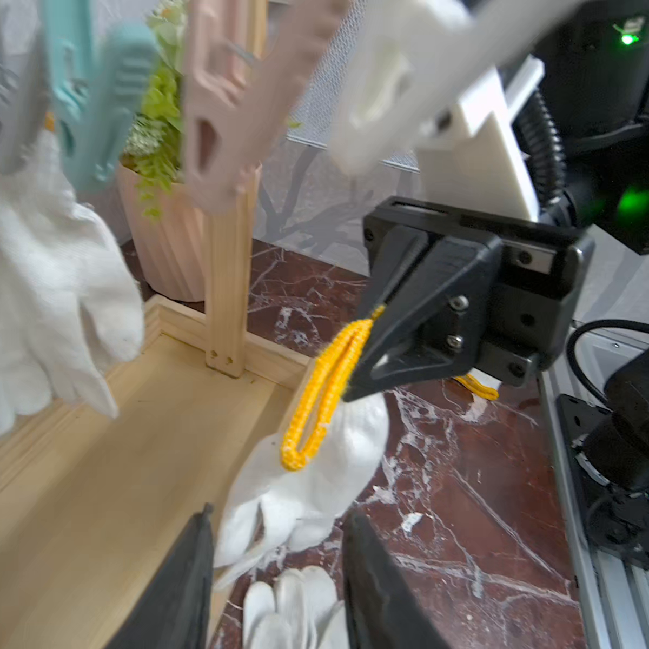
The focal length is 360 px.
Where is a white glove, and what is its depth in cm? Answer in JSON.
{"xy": [71, 289], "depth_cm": 20.5}
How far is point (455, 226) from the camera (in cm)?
16.9
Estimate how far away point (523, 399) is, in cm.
49.9
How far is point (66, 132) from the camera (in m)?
0.114
